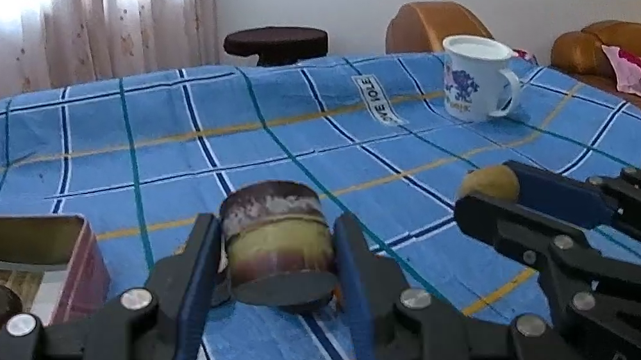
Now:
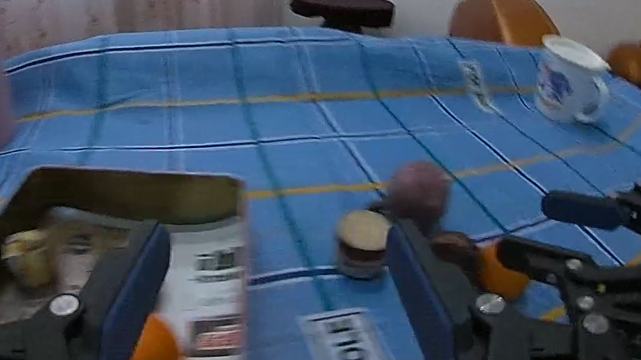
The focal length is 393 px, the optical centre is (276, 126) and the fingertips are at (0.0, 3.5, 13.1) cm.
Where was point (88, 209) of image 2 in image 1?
out of view
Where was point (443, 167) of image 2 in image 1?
[320, 187]
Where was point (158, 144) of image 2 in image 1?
[50, 194]
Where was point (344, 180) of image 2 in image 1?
[209, 212]
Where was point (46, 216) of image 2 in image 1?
out of view
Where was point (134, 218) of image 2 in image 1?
[12, 261]
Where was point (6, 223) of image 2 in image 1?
out of view
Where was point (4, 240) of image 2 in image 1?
out of view
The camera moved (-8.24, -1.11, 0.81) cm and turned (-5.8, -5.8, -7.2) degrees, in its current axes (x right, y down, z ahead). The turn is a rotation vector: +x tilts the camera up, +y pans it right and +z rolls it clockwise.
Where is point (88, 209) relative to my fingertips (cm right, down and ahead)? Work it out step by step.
Match in image 1: out of view, so can't triangulate
Depth by eye ≈ 24.6 cm
Right of the camera ≈ -13.0 cm
Down from the camera ≈ 5.8 cm
Offset = (right, down, depth) - fingertips = (-13.0, 5.8, 24.6) - (0.0, 3.5, 13.1) = (-13.0, 2.3, 11.5) cm
Would closing now pinch that exact spot? no
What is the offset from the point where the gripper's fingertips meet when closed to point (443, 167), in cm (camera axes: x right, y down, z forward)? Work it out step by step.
Match in image 1: (320, 187)
Lens distortion: too large to triangulate
Depth by eye ≈ 33.3 cm
Right of the camera ≈ 15.1 cm
Down from the camera ≈ 3.8 cm
Offset = (right, down, depth) - fingertips = (15.1, 3.8, 33.3) - (0.0, 3.5, 13.1) = (15.1, 0.3, 20.2) cm
Would closing now pinch that exact spot? no
